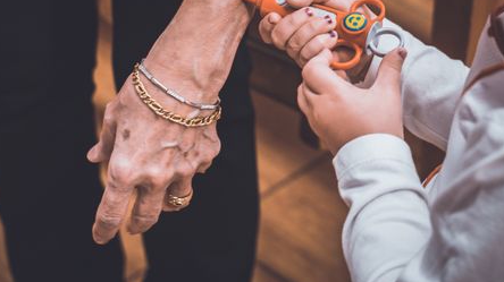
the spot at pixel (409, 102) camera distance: 1.00 metres.
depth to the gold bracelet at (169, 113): 0.91 metres.
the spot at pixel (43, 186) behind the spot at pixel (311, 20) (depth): 0.26 metres.
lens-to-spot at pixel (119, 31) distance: 1.07 metres.
